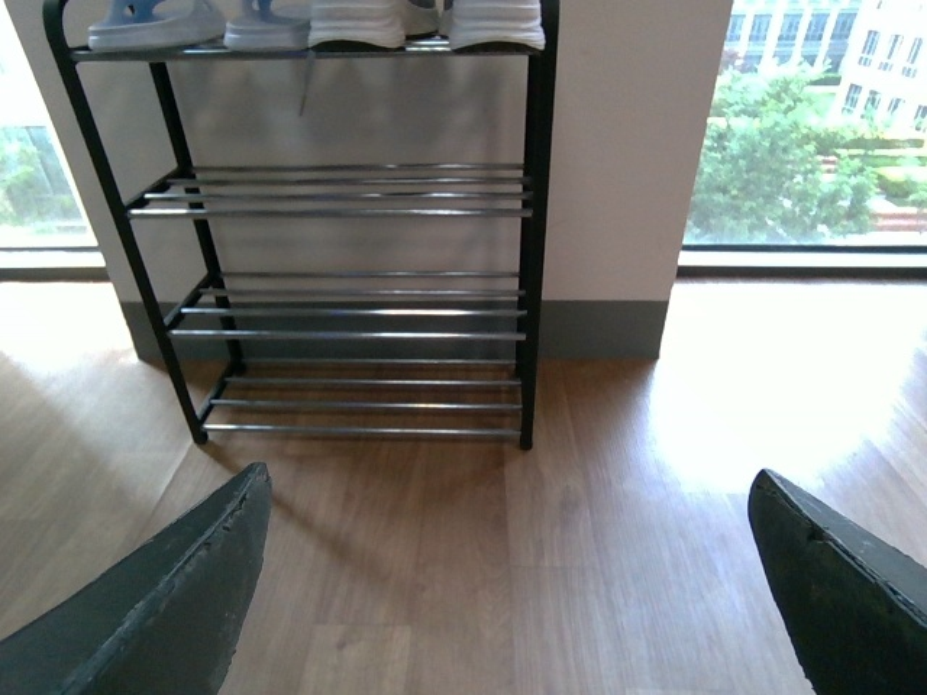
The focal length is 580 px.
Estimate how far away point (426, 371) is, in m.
0.978
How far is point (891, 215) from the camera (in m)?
1.216
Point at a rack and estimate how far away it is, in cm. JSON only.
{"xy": [403, 375], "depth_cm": 96.8}
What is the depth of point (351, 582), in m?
0.658
